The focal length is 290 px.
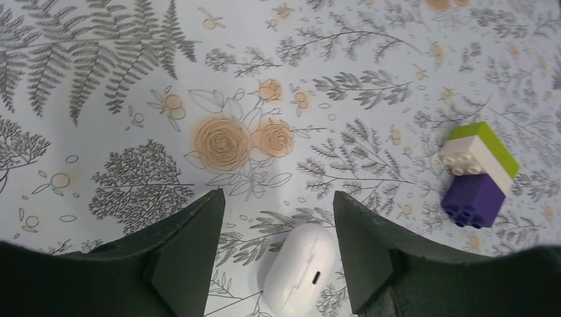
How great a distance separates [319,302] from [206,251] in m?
0.142

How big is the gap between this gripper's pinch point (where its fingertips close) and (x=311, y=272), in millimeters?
74

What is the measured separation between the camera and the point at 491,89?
0.327 meters

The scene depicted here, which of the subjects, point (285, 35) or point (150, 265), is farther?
point (285, 35)

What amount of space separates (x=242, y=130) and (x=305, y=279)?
0.114 metres

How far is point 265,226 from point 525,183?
324 millimetres

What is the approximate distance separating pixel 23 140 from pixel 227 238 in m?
0.133

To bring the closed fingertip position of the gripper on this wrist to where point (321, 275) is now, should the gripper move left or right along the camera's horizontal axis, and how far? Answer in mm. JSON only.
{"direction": "right", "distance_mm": 29}

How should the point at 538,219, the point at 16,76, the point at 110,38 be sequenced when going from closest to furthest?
the point at 16,76 → the point at 110,38 → the point at 538,219

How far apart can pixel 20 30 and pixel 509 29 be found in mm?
488

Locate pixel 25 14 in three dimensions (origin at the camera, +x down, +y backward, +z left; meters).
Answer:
(-0.088, -0.169, 0.153)

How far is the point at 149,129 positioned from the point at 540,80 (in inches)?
18.44

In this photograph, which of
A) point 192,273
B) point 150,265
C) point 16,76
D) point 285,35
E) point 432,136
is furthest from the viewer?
point 432,136

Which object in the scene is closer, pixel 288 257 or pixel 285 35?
pixel 288 257

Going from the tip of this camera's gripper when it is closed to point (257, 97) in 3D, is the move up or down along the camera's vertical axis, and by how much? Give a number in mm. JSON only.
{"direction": "up", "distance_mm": 68}

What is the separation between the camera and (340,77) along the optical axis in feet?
0.816

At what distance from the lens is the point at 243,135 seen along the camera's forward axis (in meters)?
0.210

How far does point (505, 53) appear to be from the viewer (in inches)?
13.61

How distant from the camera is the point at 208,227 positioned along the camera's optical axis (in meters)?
0.114

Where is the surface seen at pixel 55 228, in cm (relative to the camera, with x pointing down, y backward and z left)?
(3.8, -16.2, 13.1)

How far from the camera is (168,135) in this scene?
191 millimetres

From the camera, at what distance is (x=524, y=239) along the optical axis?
12.55 inches

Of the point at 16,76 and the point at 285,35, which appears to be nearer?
the point at 16,76

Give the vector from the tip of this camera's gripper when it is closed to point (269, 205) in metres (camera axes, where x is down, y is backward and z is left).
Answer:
(0.014, -0.062, 0.007)

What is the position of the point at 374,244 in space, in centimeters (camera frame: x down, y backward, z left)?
(2.4, -8.2, -2.7)

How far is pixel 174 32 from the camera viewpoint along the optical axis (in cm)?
20.0

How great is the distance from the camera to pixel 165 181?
7.36 inches
